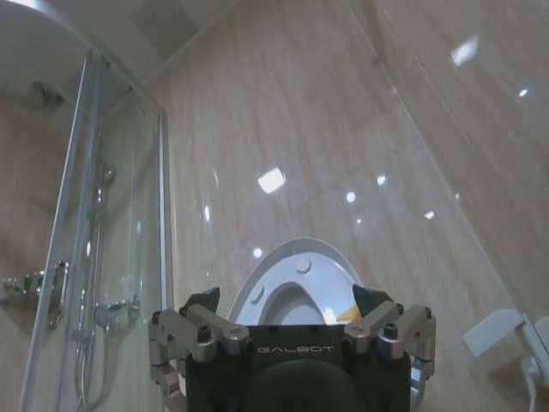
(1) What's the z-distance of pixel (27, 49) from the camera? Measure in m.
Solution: 1.50 meters
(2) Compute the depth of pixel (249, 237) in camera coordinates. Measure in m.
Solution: 1.10 meters
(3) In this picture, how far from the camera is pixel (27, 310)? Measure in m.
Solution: 1.38 meters
